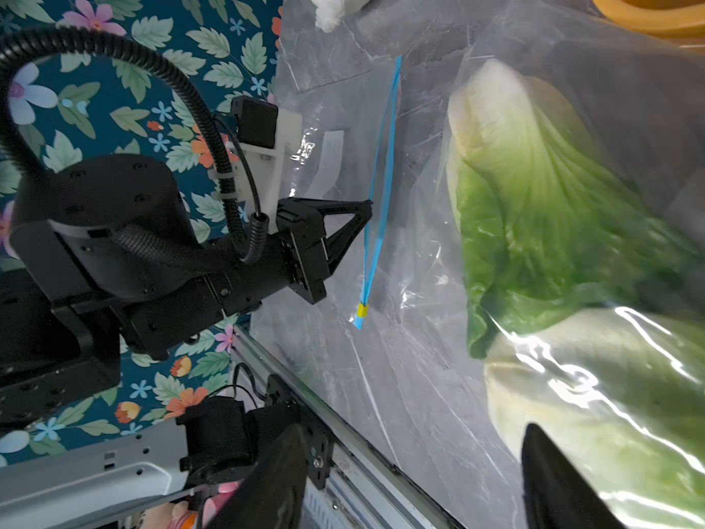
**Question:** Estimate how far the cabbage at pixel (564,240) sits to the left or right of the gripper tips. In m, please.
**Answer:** right by 0.071

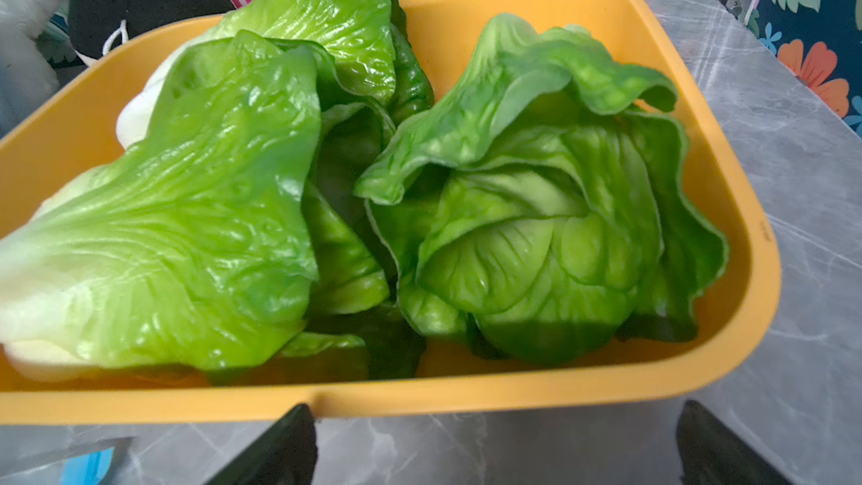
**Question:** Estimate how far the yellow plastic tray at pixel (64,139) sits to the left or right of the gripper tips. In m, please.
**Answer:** left by 0.238

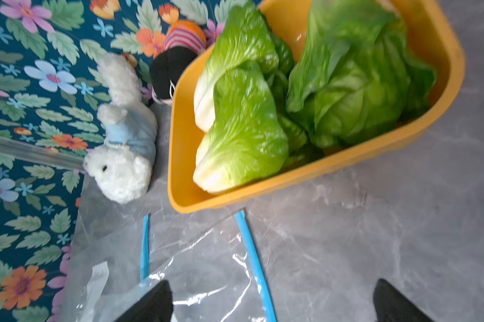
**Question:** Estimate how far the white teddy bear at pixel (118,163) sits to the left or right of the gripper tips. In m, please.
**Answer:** left by 0.304

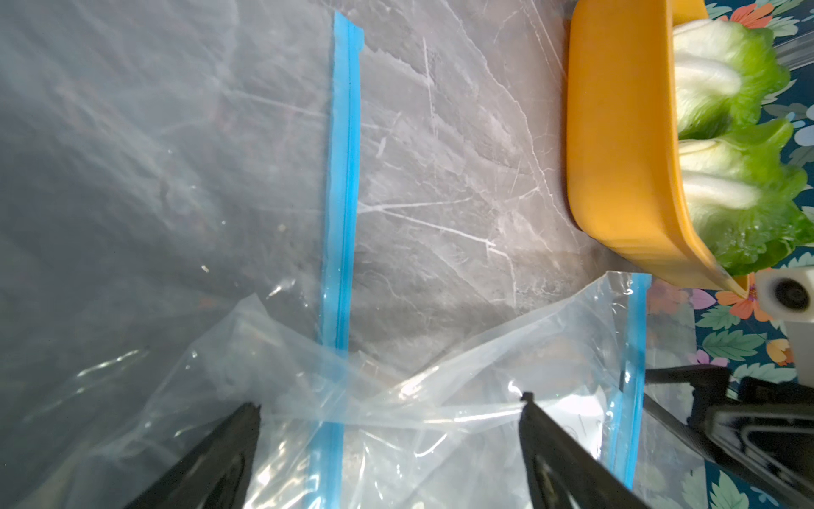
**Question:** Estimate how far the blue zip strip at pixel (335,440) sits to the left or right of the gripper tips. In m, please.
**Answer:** left by 0.024

